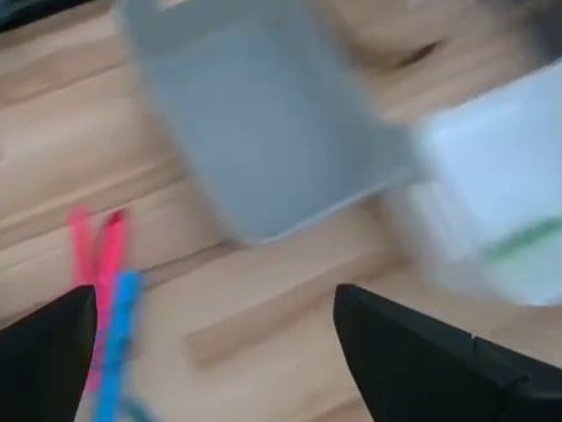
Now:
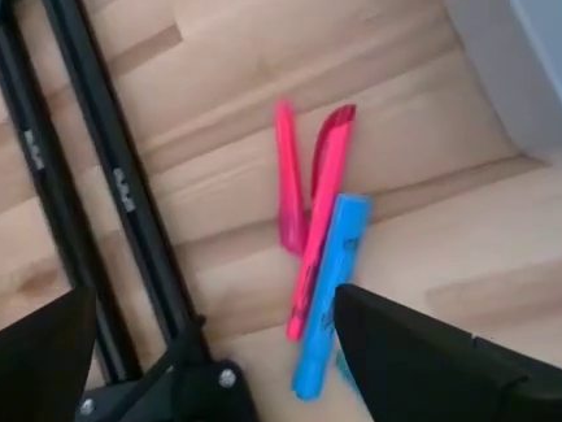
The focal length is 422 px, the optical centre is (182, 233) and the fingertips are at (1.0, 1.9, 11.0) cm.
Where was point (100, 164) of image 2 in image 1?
out of view
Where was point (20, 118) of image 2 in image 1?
out of view
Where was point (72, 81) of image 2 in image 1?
out of view
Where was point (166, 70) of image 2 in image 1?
out of view
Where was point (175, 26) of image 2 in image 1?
out of view
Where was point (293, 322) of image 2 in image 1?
[92, 374]
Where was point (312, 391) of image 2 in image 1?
out of view
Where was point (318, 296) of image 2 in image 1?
[107, 350]
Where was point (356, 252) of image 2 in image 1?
[132, 313]
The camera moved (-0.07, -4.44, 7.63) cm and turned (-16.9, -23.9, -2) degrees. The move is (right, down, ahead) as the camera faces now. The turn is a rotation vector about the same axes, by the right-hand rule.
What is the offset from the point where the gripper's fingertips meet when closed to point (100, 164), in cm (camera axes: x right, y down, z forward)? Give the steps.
Match in image 1: out of view, so can't triangulate
Depth by eye: about 27.4 cm
Right of the camera = (x - centre x) * depth / focal length = (100 - 182) * 27.4 / 422 = -5.3 cm
Down from the camera = (y - centre y) * depth / focal length = (164 - 233) * 27.4 / 422 = -4.5 cm
Offset = (right, down, depth) - fingertips = (-5.3, -4.5, 27.4) - (1.0, 1.9, 11.0) = (-6.3, -6.4, 16.4) cm
Between the fingers? no
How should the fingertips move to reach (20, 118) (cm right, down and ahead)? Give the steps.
Match in image 1: out of view, so can't triangulate
Depth by eye: about 29.6 cm
Right of the camera = (x - centre x) * depth / focal length = (20 - 182) * 29.6 / 422 = -11.4 cm
Down from the camera = (y - centre y) * depth / focal length = (118 - 233) * 29.6 / 422 = -8.1 cm
Offset = (right, down, depth) - fingertips = (-11.4, -8.1, 29.6) - (1.0, 1.9, 11.0) = (-12.4, -10.0, 18.6) cm
Between the fingers? no
